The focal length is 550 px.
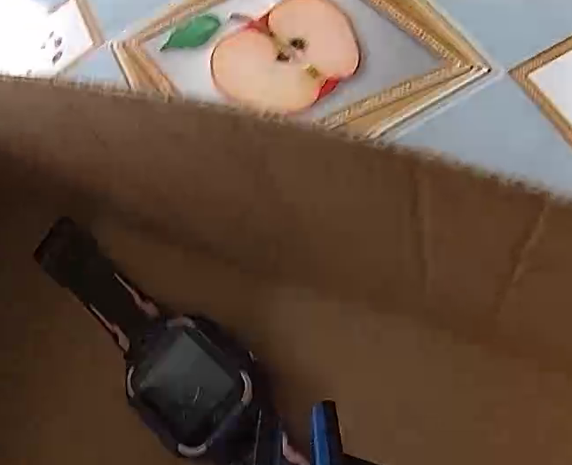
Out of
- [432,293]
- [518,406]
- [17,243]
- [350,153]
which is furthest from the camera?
[17,243]

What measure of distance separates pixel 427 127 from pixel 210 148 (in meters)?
0.12

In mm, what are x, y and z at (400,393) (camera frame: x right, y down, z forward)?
(37, 52, 169)

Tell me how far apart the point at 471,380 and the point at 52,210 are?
186mm

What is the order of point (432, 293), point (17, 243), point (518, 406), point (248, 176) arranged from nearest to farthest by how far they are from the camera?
point (248, 176) < point (432, 293) < point (518, 406) < point (17, 243)

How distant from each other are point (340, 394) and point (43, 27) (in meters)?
0.27

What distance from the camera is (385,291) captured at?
0.15 meters

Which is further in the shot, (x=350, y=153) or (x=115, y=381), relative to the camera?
(x=115, y=381)

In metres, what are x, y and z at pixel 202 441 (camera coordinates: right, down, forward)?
(-0.027, 0.067, 0.166)

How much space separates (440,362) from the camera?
168 millimetres

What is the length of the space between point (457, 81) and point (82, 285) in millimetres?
171

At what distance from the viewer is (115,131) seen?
116 millimetres

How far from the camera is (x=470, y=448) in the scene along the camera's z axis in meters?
0.16

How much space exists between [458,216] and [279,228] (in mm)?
57

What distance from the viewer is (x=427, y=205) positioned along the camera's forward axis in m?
0.09

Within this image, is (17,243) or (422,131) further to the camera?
(17,243)

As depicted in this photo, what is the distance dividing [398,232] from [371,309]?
0.247 ft

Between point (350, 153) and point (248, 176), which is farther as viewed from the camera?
point (248, 176)

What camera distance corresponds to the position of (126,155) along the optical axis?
12.9 centimetres

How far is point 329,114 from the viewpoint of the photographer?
8.55 inches

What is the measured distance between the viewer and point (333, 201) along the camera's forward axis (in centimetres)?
10.5

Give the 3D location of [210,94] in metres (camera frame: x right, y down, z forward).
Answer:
(-0.033, -0.062, 0.237)

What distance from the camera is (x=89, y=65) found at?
0.27m
